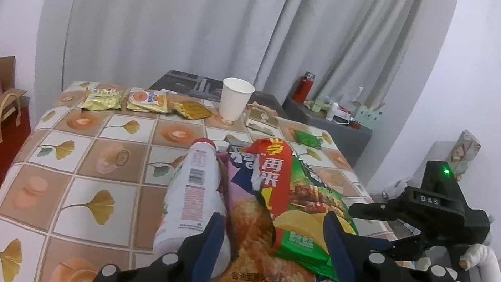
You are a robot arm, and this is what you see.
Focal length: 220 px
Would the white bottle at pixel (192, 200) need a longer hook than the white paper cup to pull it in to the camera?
no

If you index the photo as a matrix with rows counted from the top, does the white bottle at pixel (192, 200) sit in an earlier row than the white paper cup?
no

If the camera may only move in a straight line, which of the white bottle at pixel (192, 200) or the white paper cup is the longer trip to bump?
the white paper cup

